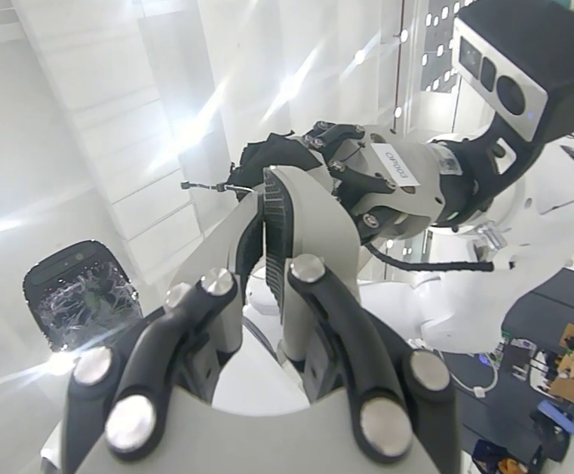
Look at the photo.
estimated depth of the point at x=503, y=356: 15.9 feet.
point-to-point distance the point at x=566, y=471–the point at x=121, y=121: 20.4 feet.
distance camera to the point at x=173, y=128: 15.2 feet.
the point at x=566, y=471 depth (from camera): 13.0 feet.
